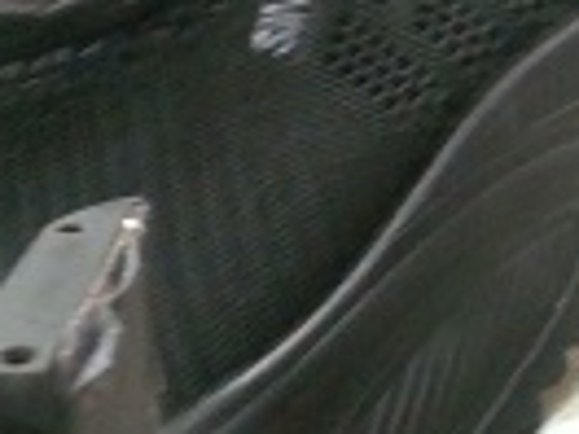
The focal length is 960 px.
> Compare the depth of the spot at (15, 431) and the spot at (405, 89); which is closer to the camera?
The spot at (15, 431)
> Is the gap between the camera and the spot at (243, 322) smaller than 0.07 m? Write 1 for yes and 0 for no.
0
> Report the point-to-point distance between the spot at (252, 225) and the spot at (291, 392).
0.032 m
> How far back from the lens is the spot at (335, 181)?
0.183 m
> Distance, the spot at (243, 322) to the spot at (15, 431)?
0.104 m
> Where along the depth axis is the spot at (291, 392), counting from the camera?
0.169 m
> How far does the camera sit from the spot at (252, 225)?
0.179 m
